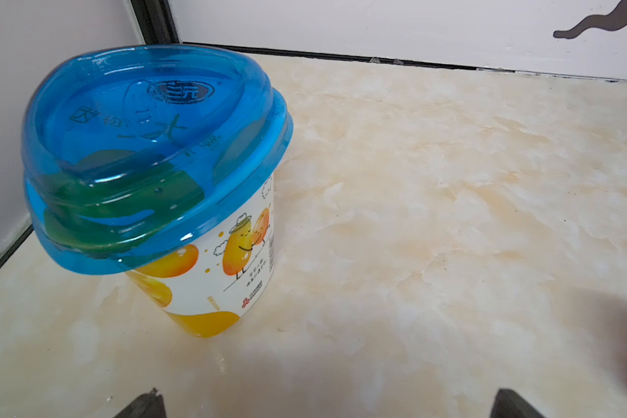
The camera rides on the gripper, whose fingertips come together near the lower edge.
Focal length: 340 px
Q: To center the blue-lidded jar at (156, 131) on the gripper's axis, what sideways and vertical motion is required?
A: left: 5.6cm, then up: 6.1cm
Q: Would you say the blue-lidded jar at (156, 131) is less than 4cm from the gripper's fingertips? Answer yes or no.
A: no
